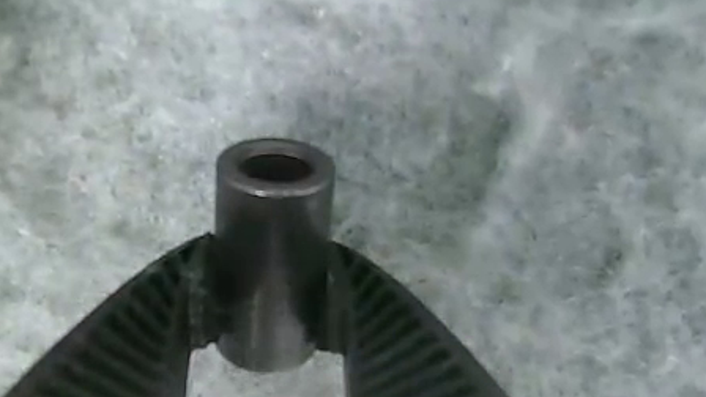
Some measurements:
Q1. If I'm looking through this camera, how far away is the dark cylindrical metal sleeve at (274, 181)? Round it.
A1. 12 cm

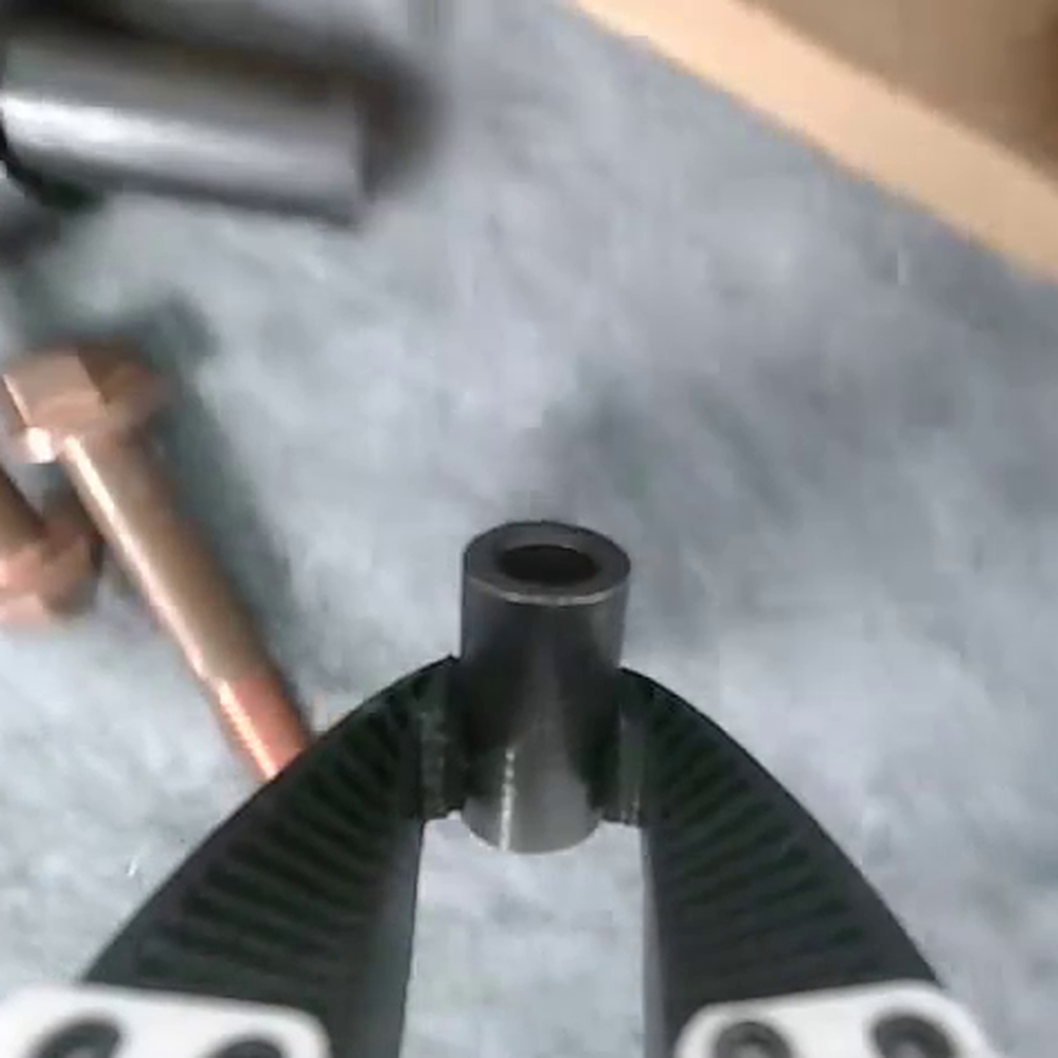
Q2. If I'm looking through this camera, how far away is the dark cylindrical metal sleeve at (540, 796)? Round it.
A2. 12 cm

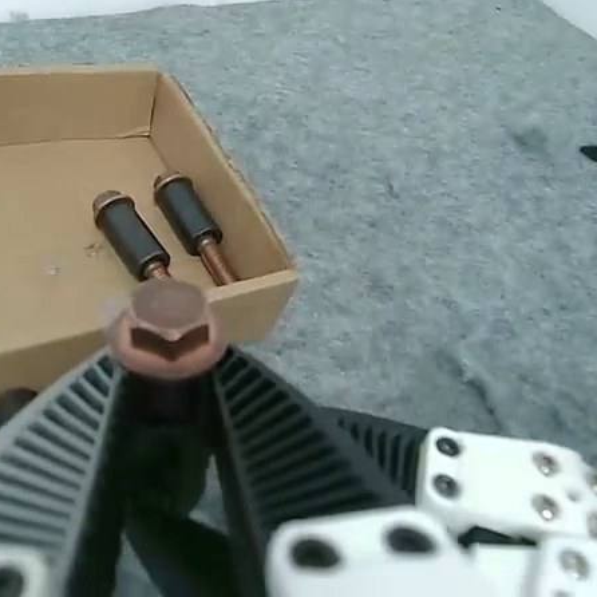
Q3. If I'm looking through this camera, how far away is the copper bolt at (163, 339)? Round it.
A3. 11 cm

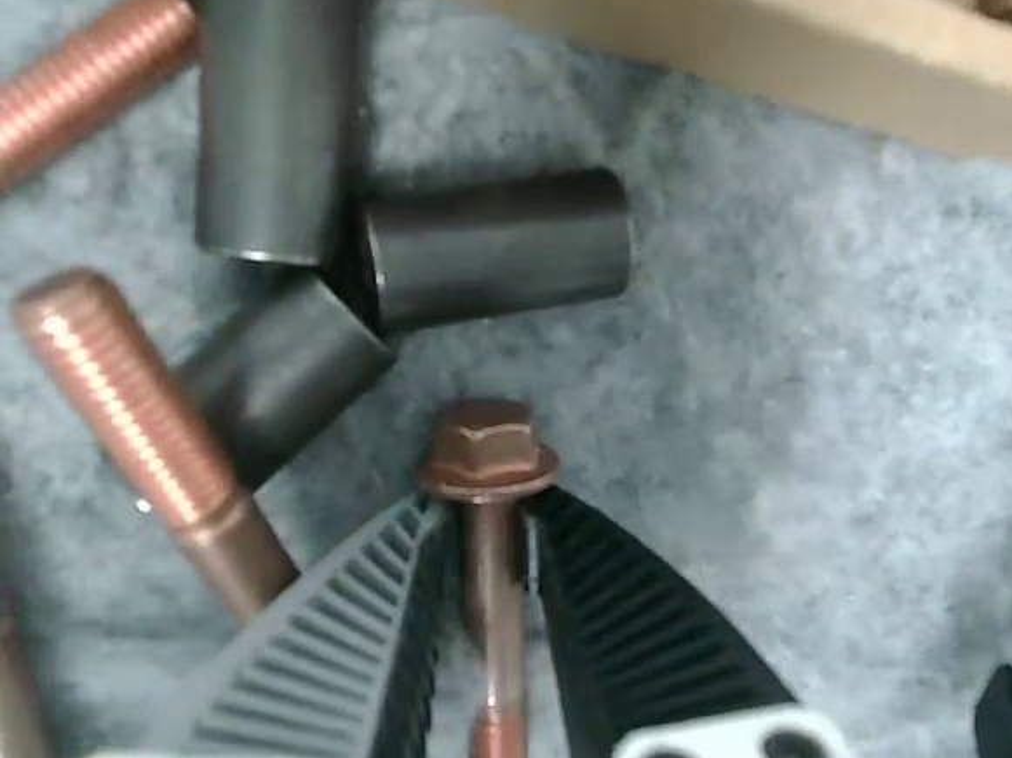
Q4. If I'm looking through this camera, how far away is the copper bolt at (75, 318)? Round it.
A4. 7 cm

